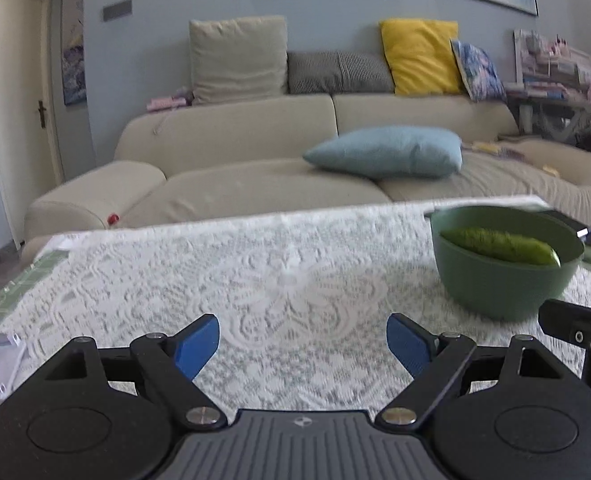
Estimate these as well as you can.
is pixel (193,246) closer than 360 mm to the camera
no

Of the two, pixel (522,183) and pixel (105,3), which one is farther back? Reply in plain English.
Checking pixel (522,183) against pixel (105,3), the farther from the camera turns out to be pixel (105,3).

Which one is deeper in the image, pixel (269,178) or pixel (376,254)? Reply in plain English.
Between pixel (376,254) and pixel (269,178), the more distant from the lens is pixel (269,178).

